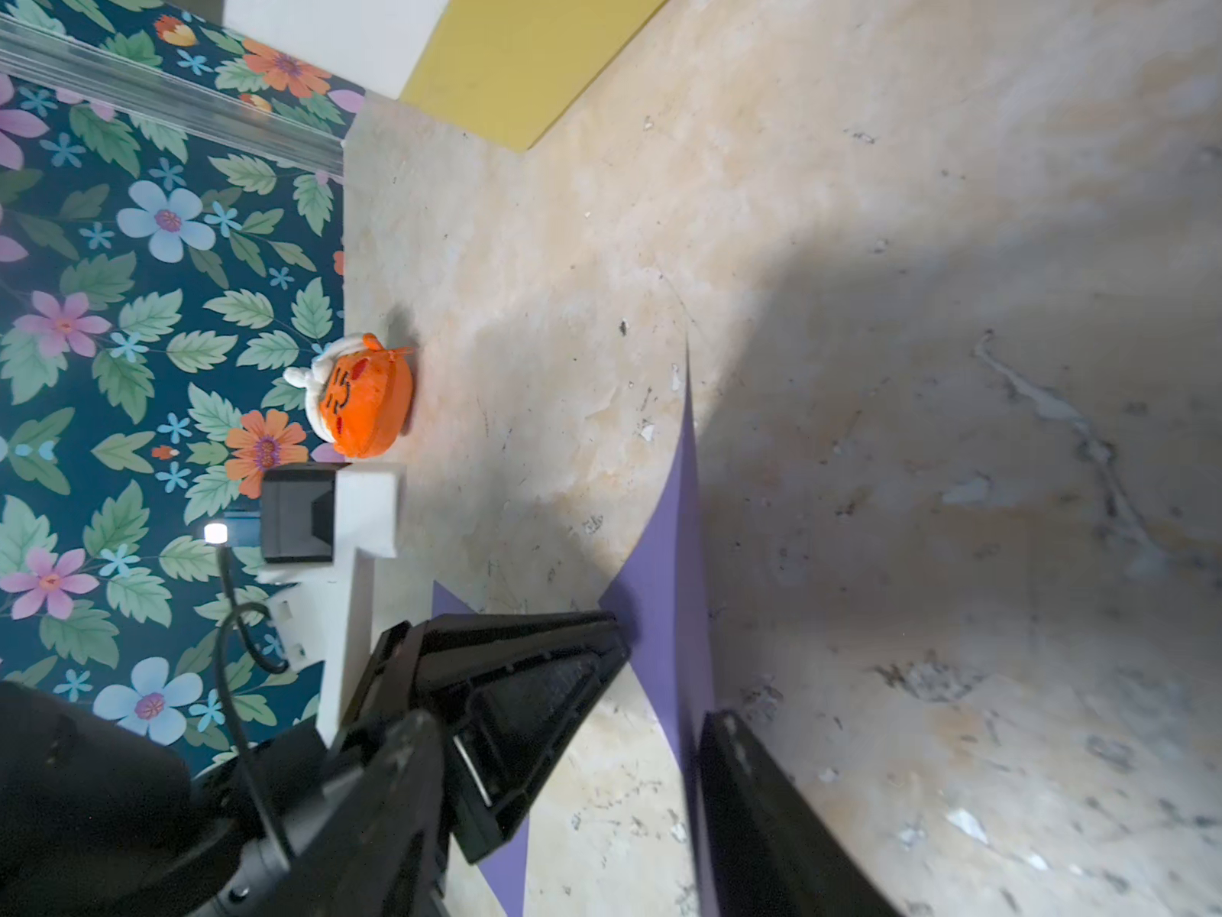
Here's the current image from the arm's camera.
Operator: Any idea how wide the orange plush toy is? In mm, please. A rough figure will do. Return JSON.
Robot: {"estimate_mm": 98}
